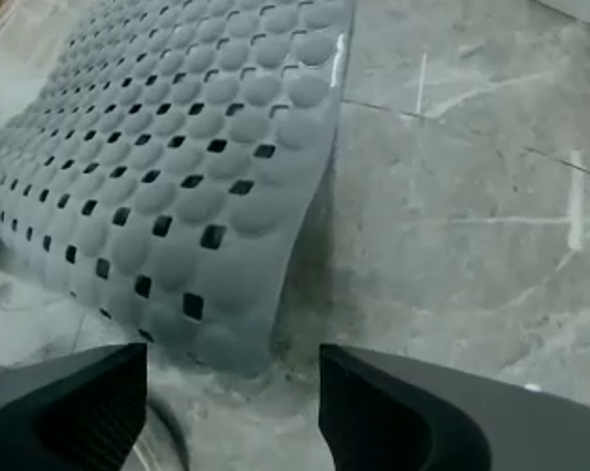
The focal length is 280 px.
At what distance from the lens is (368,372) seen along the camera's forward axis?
75 mm

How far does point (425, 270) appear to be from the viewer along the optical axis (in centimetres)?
12.2

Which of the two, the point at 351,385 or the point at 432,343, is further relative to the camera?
the point at 432,343

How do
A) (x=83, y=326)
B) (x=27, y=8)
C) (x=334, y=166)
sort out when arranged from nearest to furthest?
(x=334, y=166)
(x=83, y=326)
(x=27, y=8)

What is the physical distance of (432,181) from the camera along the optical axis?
0.127m

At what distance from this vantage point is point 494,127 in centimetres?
12.3

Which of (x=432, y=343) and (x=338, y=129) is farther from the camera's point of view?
(x=338, y=129)

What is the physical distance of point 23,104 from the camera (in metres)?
0.248

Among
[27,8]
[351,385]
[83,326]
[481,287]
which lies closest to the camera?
[351,385]

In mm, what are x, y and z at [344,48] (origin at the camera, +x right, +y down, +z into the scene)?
(31, -103, 142)

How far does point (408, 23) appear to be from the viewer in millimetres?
140

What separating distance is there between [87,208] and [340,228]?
12.4 centimetres

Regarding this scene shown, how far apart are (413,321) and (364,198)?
0.188 feet

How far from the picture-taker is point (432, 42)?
0.444 ft

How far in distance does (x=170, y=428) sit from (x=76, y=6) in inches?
21.23

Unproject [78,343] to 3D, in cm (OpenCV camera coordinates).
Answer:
(-15.1, 8.4, 16.5)

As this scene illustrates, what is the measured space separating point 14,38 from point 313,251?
814mm

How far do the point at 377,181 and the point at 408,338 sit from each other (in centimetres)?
6.9

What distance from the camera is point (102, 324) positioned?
162 millimetres

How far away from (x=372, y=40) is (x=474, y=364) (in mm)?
169

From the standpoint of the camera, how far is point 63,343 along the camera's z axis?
6.63 inches

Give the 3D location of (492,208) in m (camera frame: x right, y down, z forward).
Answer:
(0.088, -0.010, 0.119)

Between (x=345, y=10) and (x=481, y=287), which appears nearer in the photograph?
(x=481, y=287)
